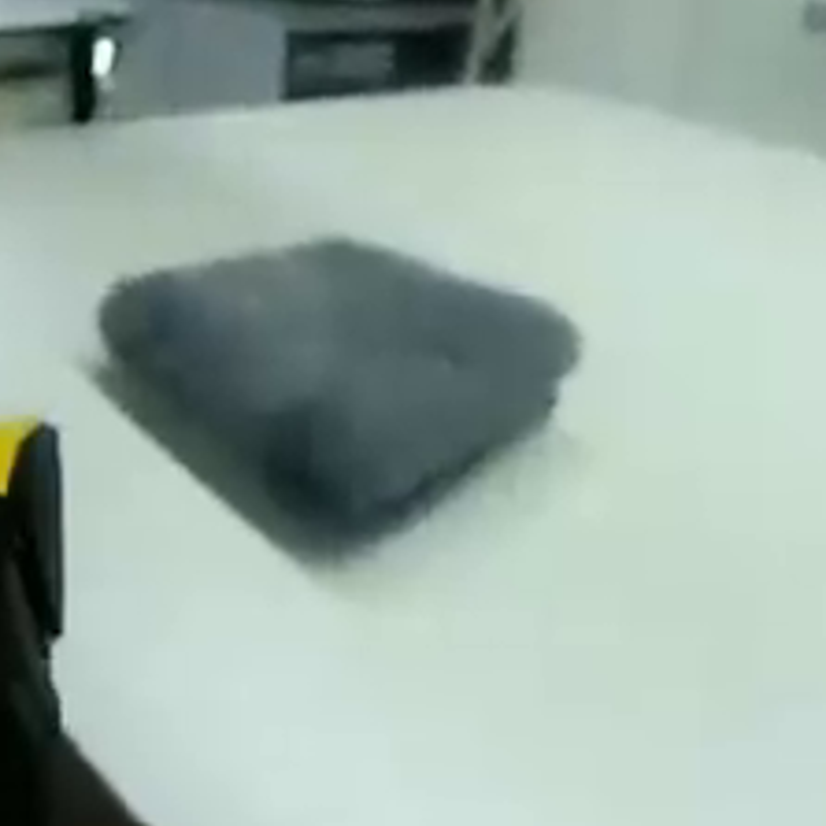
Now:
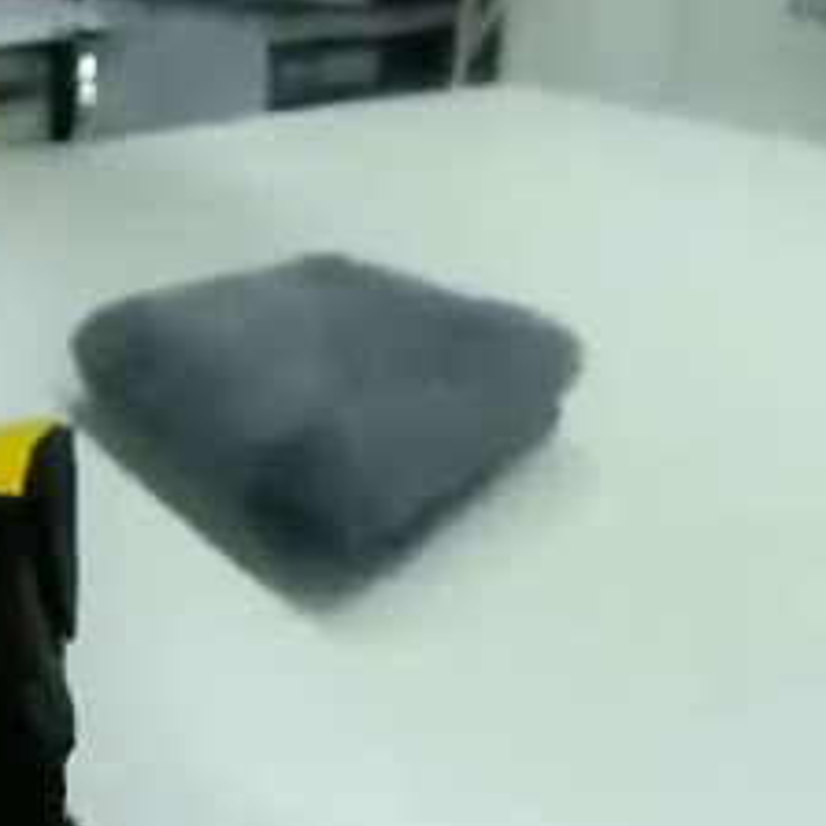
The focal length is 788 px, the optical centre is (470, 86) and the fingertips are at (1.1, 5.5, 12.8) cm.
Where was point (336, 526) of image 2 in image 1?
[341, 492]
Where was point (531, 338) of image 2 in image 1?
[532, 325]
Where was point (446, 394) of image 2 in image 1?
[448, 374]
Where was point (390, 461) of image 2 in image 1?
[393, 434]
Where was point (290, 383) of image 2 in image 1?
[301, 358]
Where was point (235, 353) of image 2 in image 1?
[250, 329]
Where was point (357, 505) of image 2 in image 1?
[361, 474]
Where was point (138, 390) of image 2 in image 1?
[157, 360]
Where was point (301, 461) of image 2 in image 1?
[307, 431]
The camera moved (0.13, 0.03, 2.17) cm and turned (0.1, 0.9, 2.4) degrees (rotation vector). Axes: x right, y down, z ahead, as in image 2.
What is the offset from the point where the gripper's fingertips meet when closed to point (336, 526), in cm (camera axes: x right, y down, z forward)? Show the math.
In image 1: (341, 492)
Lens distortion: too large to triangulate
Depth: about 24.5 cm
Right of the camera: about -4.7 cm
Down from the camera: about 15.6 cm
From the fingertips = (right, down, depth) - fingertips = (-4.7, 15.6, 24.5) - (1.1, 5.5, 12.8) = (-5.8, 10.1, 11.7) cm
Would the fingertips close on that exact spot? no
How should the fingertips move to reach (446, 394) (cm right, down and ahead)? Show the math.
In image 1: (448, 374)
Lens distortion: too large to triangulate
Depth: about 32.2 cm
Right of the camera: about -1.0 cm
Down from the camera: about 13.3 cm
From the fingertips = (right, down, depth) - fingertips = (-1.0, 13.3, 32.2) - (1.1, 5.5, 12.8) = (-2.1, 7.8, 19.4) cm
Would the fingertips close on that exact spot? no
